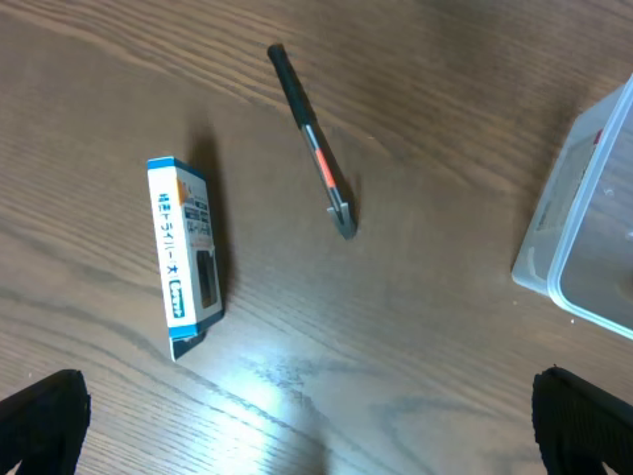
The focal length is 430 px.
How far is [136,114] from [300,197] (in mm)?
171

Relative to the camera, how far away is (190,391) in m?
0.39

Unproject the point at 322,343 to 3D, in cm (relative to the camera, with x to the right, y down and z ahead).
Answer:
(0.6, 9.5, 38.3)

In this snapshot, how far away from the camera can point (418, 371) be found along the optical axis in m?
0.38

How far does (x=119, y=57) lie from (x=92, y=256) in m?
0.19

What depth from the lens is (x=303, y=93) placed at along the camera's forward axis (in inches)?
15.34

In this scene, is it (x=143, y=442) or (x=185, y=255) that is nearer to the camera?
(x=185, y=255)

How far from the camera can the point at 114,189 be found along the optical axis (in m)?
0.40

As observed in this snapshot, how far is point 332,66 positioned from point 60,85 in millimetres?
256

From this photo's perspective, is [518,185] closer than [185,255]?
No

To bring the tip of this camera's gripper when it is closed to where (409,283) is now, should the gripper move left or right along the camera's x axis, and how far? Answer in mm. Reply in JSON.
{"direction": "right", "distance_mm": 83}

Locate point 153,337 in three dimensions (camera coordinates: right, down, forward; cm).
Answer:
(-14.8, 9.1, 39.1)

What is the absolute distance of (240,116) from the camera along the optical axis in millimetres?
392

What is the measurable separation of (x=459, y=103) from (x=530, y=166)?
85 millimetres

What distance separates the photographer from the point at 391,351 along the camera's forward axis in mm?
380

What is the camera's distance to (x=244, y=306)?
15.25 inches

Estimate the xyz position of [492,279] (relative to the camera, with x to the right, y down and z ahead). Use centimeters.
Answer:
(15.7, 3.7, 37.8)

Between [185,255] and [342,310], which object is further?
[342,310]

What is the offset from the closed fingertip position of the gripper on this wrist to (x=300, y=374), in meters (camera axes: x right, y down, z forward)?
(-0.015, 0.088, 0.288)

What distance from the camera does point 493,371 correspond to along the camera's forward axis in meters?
0.38

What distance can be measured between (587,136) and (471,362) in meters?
0.21

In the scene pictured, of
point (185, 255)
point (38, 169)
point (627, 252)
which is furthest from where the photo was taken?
point (38, 169)

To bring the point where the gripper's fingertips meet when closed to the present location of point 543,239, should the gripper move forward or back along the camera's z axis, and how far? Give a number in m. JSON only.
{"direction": "forward", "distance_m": 0.226}

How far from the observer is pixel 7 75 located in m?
0.40

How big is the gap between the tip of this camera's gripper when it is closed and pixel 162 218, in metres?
0.25

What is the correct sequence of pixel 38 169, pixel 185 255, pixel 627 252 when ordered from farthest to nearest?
pixel 38 169 > pixel 627 252 > pixel 185 255

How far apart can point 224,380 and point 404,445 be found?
0.17 metres
